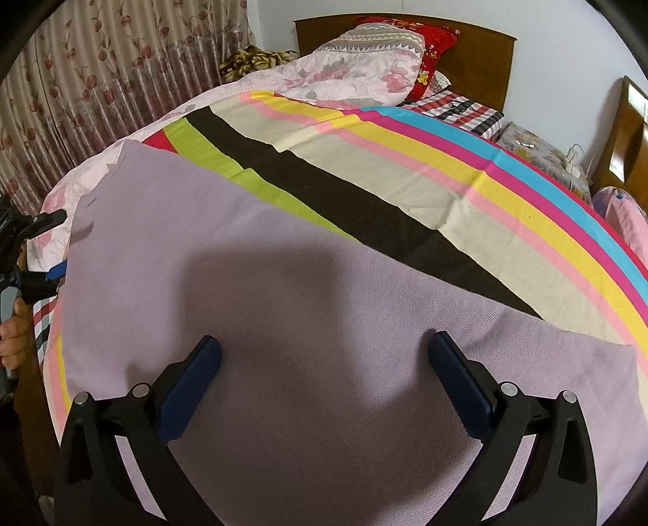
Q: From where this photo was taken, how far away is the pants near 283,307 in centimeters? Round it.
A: Approximately 11 cm.
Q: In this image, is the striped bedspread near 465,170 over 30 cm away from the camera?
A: no
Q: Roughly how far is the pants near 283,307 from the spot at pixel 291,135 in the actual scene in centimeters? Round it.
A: The distance is about 22 cm.
